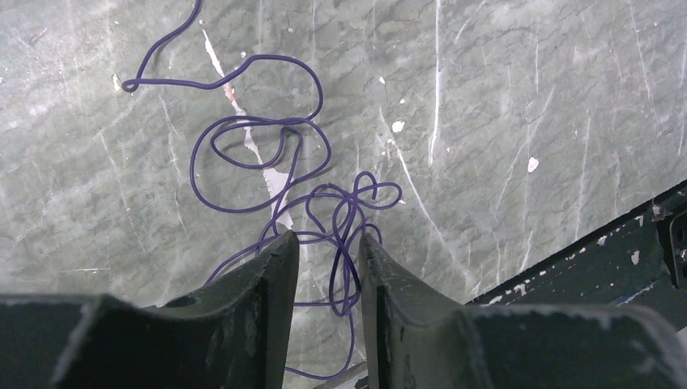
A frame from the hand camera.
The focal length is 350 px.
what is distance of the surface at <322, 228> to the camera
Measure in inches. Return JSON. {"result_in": 8.2}
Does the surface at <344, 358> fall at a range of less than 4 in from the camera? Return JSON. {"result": false}
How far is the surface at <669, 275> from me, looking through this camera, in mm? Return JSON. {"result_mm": 297}
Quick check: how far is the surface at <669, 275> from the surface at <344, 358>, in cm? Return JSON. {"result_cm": 29.0}
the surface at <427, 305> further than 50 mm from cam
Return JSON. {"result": true}
